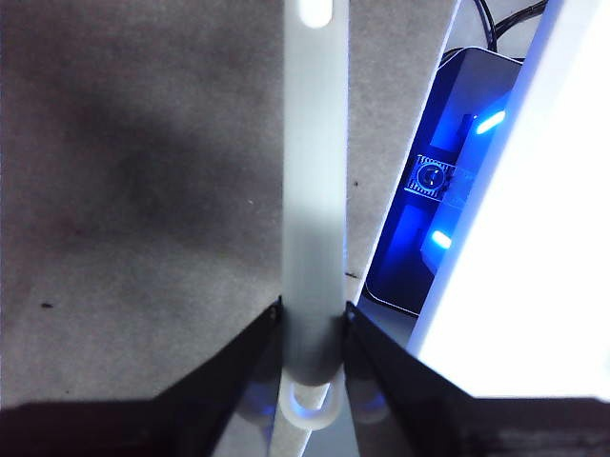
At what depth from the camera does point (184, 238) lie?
0.742ft

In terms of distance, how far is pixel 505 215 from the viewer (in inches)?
8.76

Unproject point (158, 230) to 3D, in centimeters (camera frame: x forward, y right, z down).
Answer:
(22.6, -8.0, 0.1)

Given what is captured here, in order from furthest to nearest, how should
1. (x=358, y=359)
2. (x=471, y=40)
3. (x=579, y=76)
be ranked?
(x=471, y=40) > (x=579, y=76) > (x=358, y=359)

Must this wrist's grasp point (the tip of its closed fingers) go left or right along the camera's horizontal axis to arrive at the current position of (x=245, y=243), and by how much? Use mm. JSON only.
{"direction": "left", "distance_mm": 36}

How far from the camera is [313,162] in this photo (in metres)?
0.11

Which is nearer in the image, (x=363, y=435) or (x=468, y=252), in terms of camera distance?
(x=363, y=435)

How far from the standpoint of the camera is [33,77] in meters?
0.22

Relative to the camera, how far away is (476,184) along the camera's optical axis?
0.772 ft

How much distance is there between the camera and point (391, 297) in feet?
3.16

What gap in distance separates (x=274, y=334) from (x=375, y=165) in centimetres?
13.3

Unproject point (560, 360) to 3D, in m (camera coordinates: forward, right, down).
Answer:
(0.230, 0.132, 0.070)

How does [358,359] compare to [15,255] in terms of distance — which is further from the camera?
[15,255]

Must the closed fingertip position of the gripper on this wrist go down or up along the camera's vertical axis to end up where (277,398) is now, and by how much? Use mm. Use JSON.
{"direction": "down", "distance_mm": 19}

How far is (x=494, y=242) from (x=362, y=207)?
0.230 feet

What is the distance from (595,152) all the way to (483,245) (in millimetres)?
72

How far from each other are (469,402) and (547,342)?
0.20m

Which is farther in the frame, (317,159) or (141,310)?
(141,310)

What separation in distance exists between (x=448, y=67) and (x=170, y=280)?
0.82m

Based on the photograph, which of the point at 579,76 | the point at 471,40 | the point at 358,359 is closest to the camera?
the point at 358,359

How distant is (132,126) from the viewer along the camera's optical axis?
0.22 meters

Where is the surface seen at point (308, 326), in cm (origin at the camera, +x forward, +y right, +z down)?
(11.6, -0.1, 2.6)

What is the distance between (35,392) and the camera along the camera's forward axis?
0.23 m

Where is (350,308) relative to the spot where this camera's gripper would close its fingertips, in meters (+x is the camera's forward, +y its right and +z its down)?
(0.000, 0.010, -0.007)

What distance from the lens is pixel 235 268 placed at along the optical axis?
22.8cm

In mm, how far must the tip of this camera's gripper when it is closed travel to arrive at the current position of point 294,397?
20

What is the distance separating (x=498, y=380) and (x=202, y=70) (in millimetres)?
223
